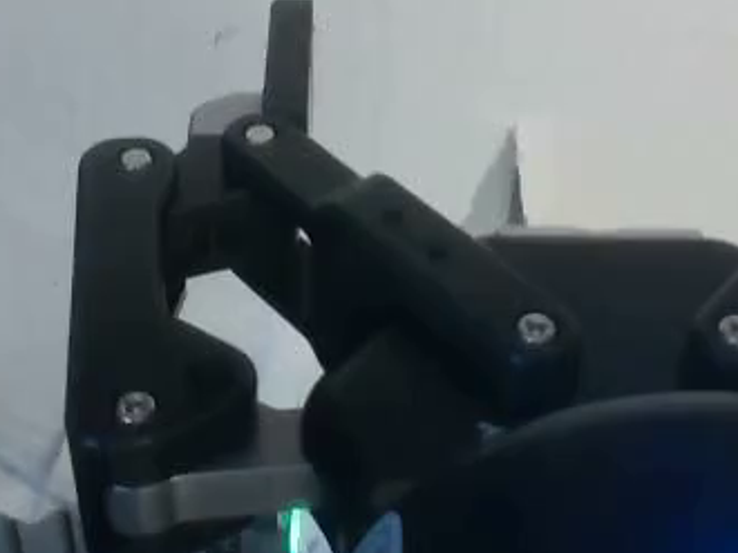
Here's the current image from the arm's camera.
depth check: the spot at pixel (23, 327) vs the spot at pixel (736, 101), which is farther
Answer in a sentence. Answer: Of the spot at pixel (23, 327) and the spot at pixel (736, 101), the one with the larger depth is the spot at pixel (23, 327).
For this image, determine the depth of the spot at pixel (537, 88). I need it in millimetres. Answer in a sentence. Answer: In this image, the depth of the spot at pixel (537, 88) is roughly 676 mm.
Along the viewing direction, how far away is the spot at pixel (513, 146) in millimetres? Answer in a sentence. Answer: From the look of it, the spot at pixel (513, 146) is 706 mm from the camera.
